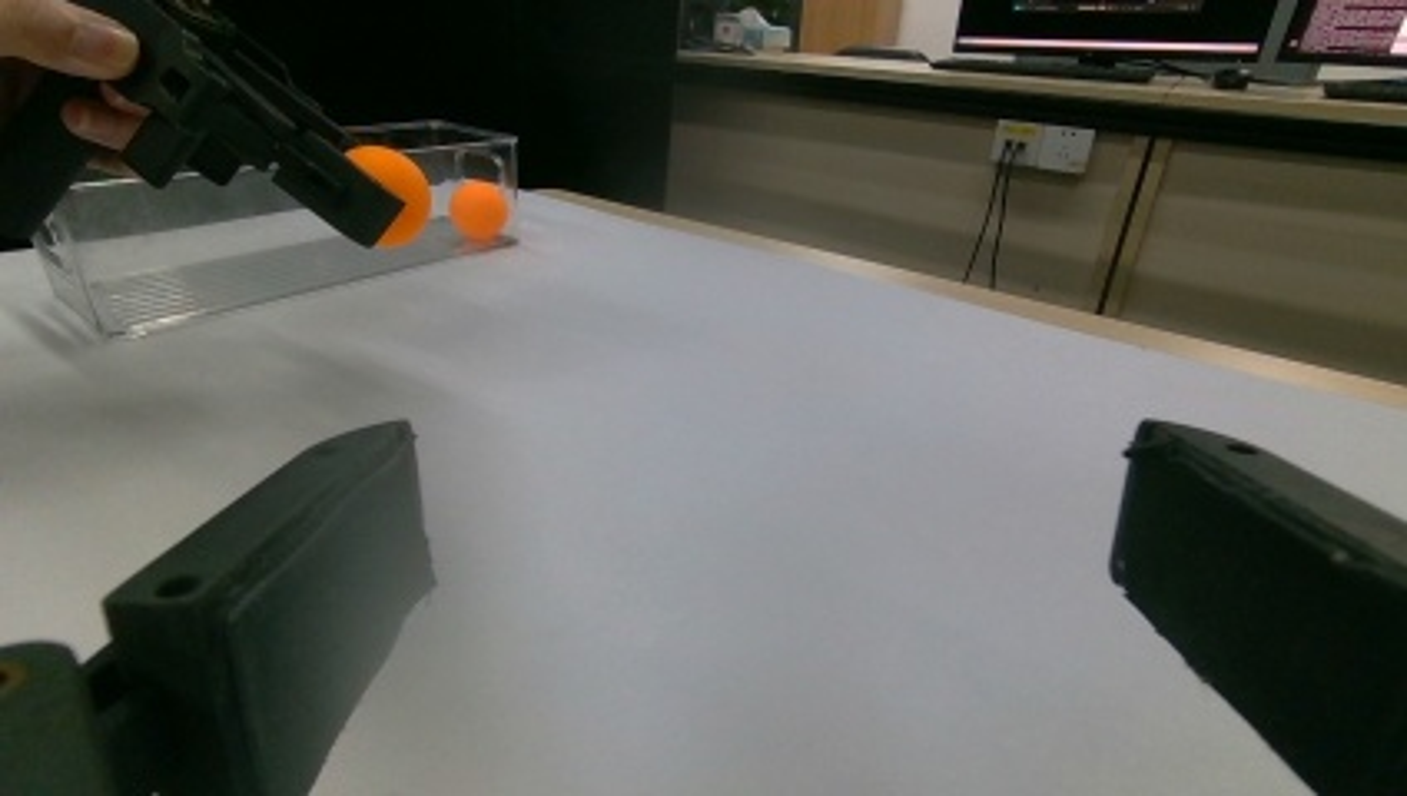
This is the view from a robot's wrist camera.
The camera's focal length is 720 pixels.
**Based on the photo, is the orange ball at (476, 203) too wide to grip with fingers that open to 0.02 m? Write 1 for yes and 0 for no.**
1

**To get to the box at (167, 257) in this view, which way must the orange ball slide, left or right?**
Left

